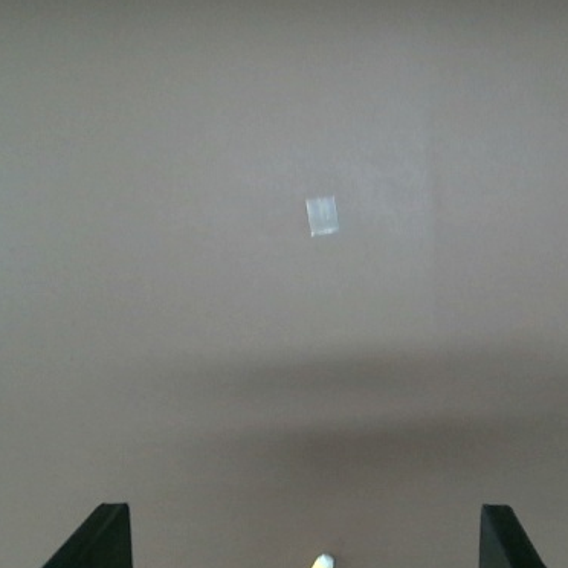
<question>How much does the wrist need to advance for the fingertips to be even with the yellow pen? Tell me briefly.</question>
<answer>32.8 cm forward.</answer>
